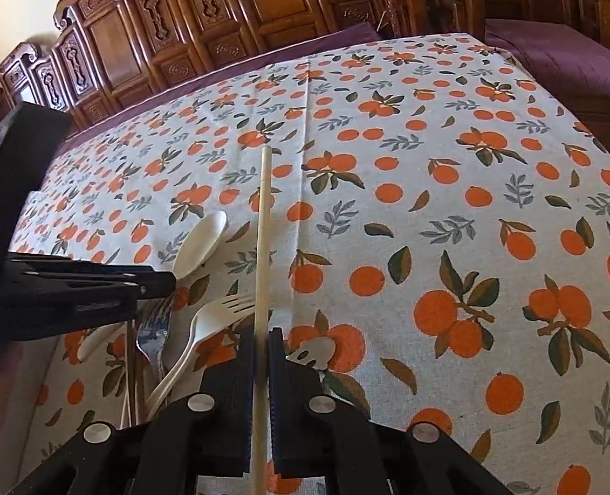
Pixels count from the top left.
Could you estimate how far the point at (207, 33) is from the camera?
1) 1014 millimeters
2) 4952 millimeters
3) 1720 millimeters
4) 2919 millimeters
1
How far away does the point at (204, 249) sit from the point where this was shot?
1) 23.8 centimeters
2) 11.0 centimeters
1
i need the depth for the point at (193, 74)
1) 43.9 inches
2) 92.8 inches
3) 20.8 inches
1
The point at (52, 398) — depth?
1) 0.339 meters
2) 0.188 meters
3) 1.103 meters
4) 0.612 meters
2
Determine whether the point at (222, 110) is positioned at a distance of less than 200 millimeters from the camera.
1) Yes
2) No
2
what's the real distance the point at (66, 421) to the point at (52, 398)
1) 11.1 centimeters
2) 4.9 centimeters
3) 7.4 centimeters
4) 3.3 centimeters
4
